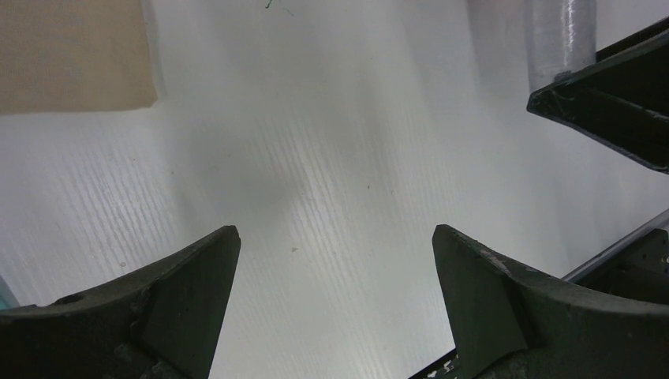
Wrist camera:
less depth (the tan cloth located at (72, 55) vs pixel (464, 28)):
The tan cloth located at (72, 55)
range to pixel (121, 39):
17 cm
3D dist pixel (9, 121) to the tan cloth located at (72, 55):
5 cm
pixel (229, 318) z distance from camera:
22 cm
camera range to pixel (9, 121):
17 cm
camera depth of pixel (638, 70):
16 cm
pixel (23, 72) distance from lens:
16 cm
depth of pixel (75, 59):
16 cm
